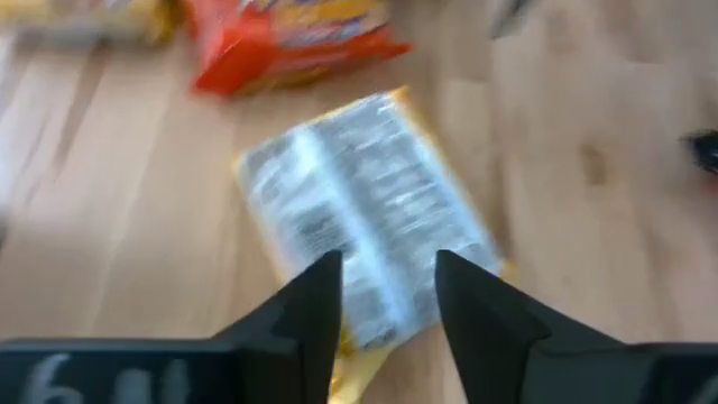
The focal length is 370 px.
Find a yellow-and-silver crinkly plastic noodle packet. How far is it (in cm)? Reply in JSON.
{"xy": [352, 190], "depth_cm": 18.7}
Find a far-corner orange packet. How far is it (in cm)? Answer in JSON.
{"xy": [273, 43], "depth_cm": 21.5}
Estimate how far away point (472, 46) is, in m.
0.28
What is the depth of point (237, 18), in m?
0.22
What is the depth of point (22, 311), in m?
0.18
